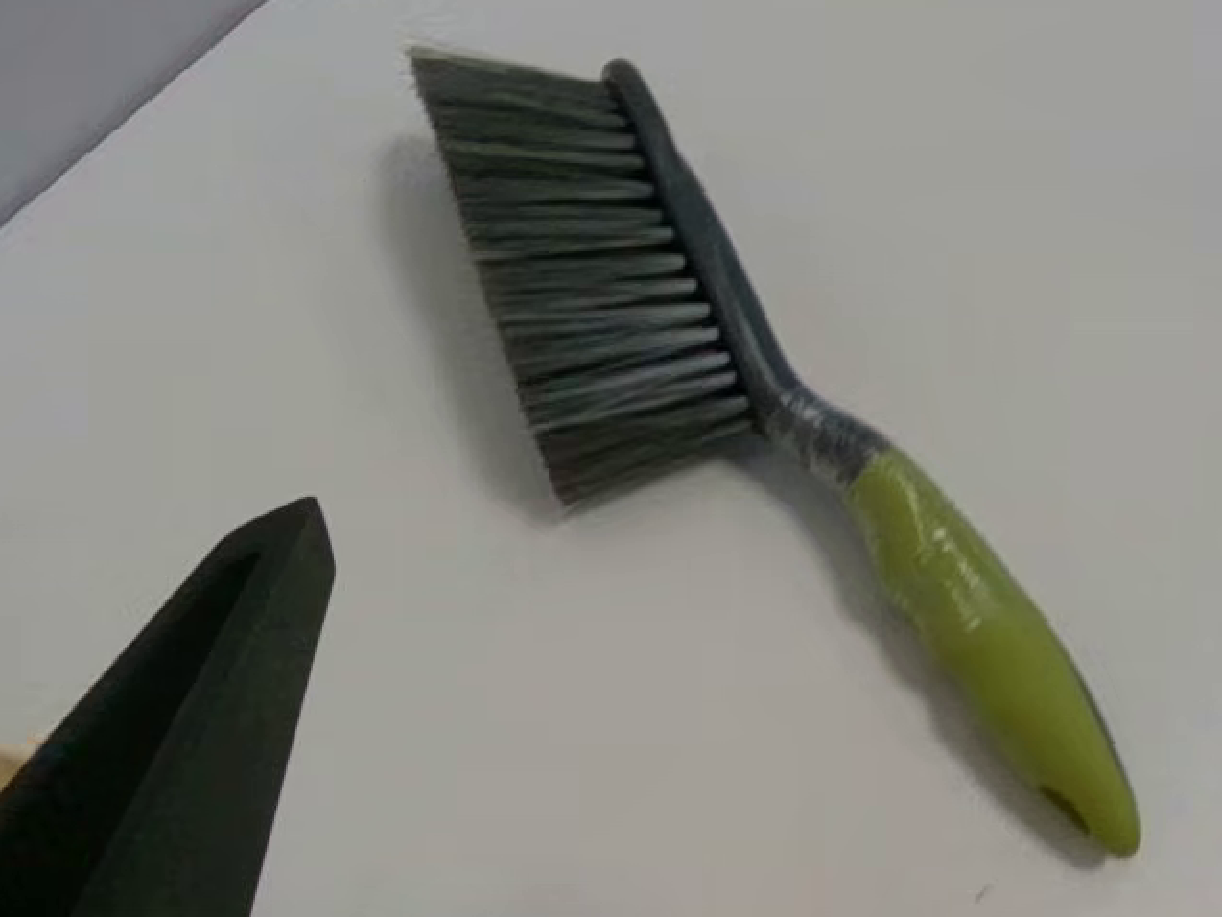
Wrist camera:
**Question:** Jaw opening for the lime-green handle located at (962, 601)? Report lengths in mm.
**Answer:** 26 millimeters

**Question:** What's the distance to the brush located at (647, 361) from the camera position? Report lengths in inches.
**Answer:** 13.1 inches

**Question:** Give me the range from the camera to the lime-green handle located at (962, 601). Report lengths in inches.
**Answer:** 12.1 inches

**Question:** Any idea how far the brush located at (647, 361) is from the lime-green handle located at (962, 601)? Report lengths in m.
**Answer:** 0.105 meters

